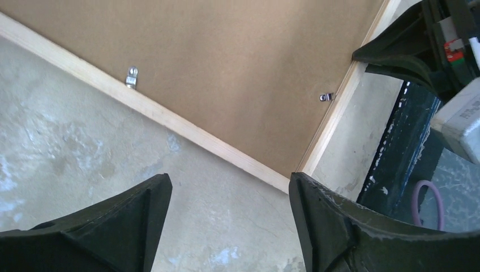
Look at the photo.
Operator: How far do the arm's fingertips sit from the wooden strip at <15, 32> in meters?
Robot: About 0.203 m straight-line.
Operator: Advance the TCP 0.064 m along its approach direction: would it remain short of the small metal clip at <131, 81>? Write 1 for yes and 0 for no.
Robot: 1
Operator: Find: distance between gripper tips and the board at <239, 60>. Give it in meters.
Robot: That's about 0.141 m.
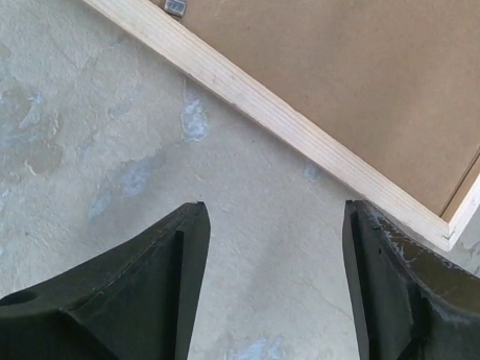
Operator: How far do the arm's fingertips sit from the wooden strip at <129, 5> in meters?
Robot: About 0.100 m straight-line.
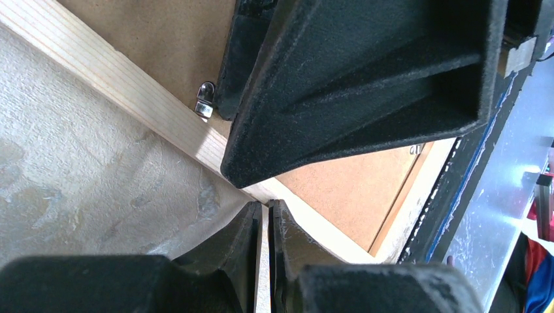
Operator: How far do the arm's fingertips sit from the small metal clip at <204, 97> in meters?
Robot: About 0.063 m straight-line.
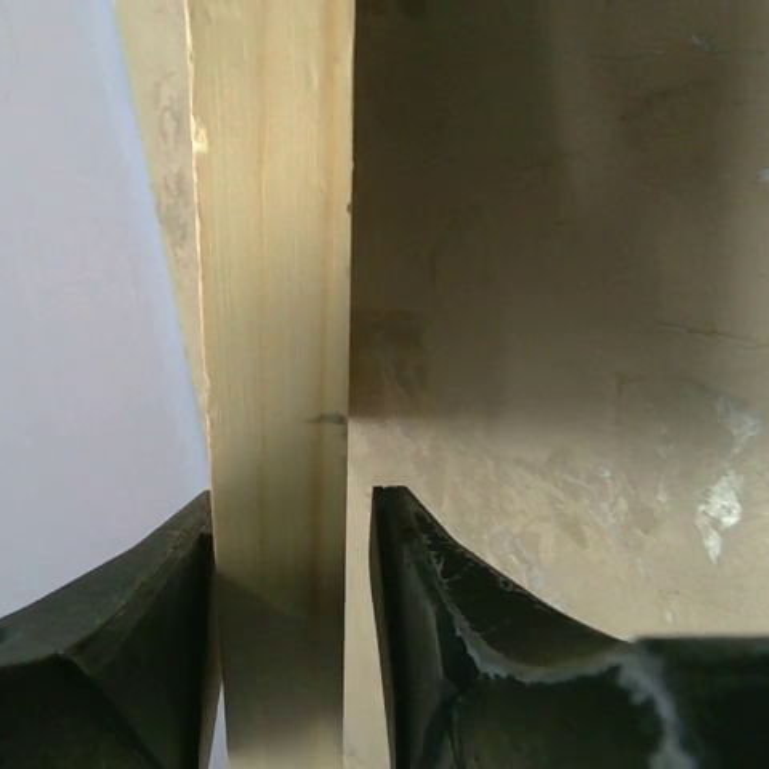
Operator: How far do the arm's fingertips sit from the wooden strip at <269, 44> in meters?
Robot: About 0.091 m straight-line.
